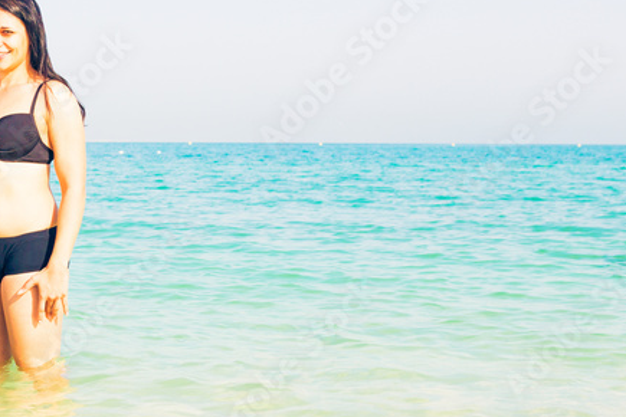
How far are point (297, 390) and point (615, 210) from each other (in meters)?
15.4

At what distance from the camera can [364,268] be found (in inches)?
422

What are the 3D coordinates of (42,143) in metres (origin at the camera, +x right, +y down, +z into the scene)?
(-1.31, -0.31, 4.51)

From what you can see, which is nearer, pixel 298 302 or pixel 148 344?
pixel 148 344

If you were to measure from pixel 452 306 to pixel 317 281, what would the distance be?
181cm

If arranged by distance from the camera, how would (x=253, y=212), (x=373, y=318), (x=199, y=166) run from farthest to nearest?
(x=199, y=166)
(x=253, y=212)
(x=373, y=318)

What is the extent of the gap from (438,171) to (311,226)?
28480 mm

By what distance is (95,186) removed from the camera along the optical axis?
29989mm

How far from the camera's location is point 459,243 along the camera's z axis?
13122mm

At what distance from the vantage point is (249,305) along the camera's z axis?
833 cm

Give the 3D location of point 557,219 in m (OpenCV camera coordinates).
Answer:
(4.18, 0.15, 17.37)

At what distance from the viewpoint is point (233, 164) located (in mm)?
56506

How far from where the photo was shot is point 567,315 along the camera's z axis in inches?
318

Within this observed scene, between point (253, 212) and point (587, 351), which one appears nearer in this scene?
point (587, 351)

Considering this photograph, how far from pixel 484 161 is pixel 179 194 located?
4293 cm

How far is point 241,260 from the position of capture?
11145 millimetres

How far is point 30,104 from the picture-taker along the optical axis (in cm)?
443

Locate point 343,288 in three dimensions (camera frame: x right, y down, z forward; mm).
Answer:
(265, 747, 9301)

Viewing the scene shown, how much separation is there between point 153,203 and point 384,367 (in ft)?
49.9

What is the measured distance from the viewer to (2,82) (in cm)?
455

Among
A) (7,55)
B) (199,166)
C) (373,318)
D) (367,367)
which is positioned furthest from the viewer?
(199,166)

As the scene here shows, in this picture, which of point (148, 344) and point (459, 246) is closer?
point (148, 344)

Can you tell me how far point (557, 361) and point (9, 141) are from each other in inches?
150
